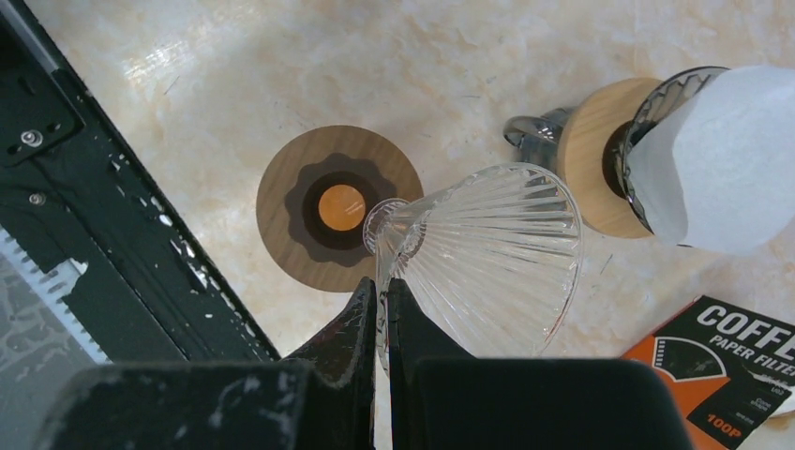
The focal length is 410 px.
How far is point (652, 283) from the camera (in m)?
0.440
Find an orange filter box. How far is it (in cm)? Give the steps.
Pixel: (719, 352)
Edges: (683, 309), (768, 415)
Span in the image = √((768 − 683)² + (415 − 309)²) = 136 px
True span ≈ 13.4 cm
Depth = focal length × true span / span in the image = 410 × 13.4 / 136 = 40.4 cm
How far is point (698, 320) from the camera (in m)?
0.423
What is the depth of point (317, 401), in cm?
3.8
